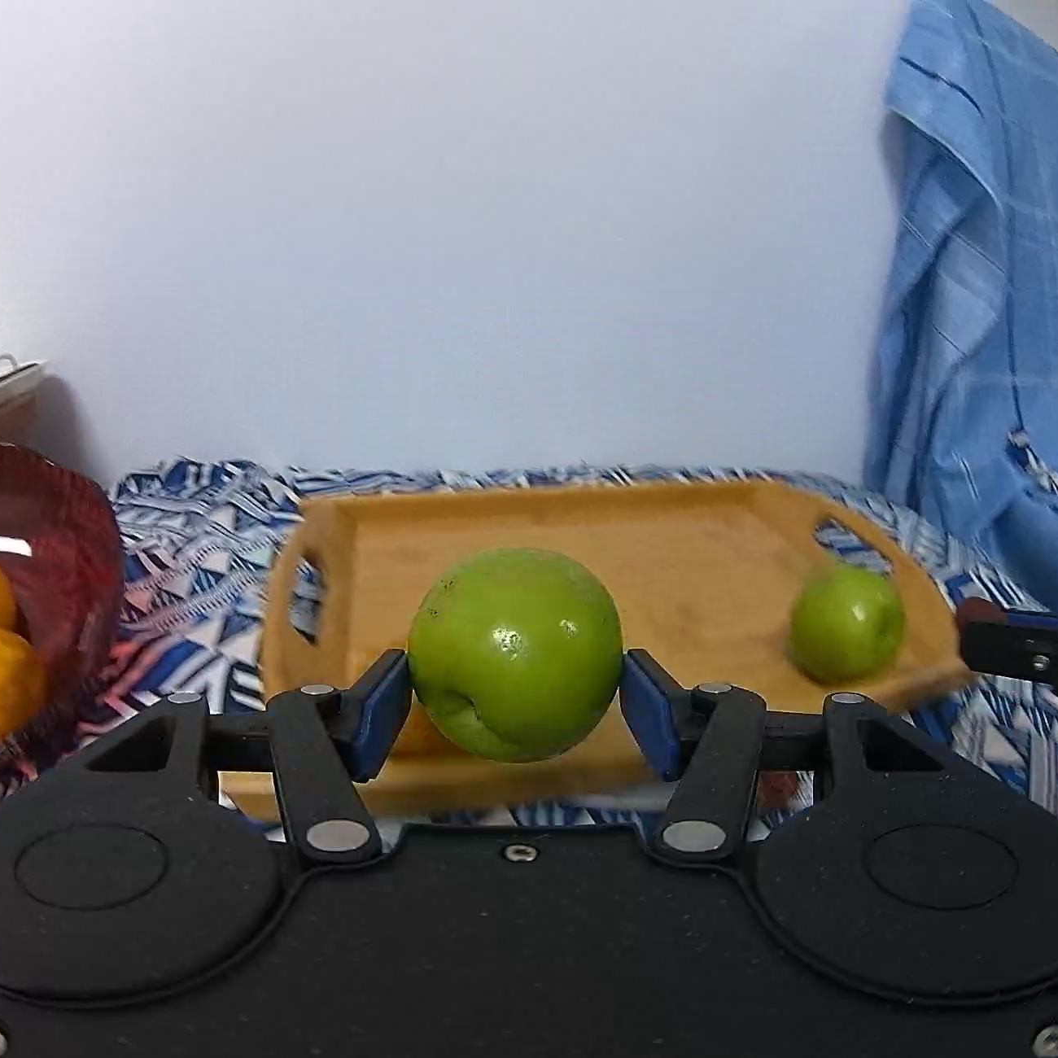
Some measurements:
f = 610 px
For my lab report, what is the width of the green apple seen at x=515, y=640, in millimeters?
50 millimeters.
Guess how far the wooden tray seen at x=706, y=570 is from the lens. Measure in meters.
0.363 meters.
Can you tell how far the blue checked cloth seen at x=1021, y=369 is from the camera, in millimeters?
524 millimeters.
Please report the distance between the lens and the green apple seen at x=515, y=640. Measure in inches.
5.0 inches.
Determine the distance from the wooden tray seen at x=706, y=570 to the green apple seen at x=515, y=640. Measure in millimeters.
263 millimeters.
